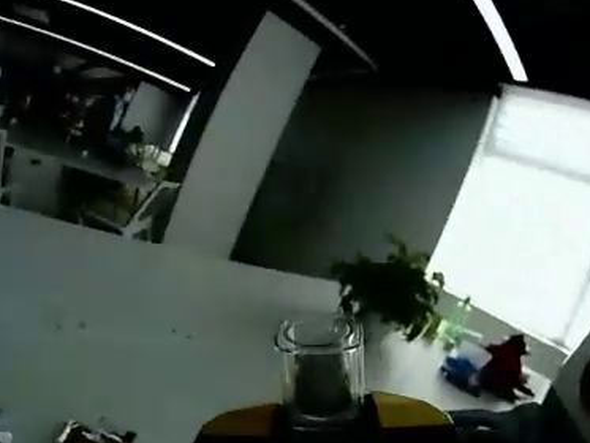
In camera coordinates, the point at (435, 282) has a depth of 43 in.
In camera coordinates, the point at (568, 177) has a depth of 71 in.
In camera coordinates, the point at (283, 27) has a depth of 110 in.
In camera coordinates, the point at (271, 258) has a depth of 146 in.
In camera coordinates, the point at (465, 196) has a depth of 95 in.
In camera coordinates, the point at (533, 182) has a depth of 80 in.
